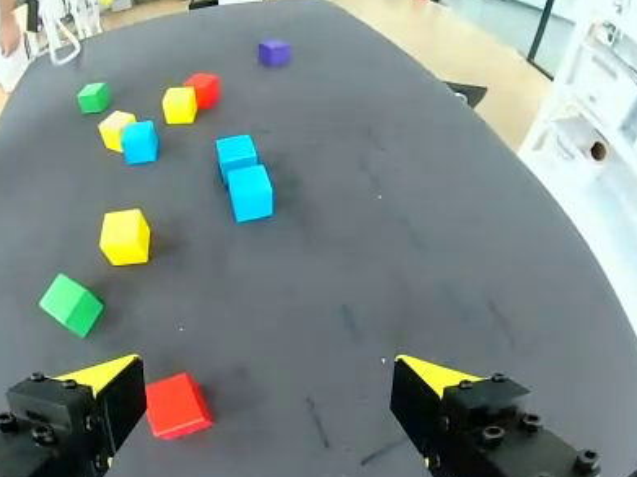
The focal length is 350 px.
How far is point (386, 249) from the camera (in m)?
0.263
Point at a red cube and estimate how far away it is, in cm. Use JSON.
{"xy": [178, 411], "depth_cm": 16.4}
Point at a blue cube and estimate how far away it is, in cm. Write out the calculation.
Position in the image: (250, 188)
Endpoints: (246, 168), (256, 219)
Size in the image = sqrt((256 - 246)^2 + (219 - 168)^2) = 52 px
True size ≈ 4.1 cm
Depth = focal length * true size / size in the image = 350 * 4.1 / 52 = 27.6 cm
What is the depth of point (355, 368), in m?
0.210
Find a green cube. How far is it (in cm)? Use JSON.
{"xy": [65, 301], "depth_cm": 19.8}
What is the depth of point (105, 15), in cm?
298.2
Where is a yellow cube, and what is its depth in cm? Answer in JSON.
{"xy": [124, 235], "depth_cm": 23.1}
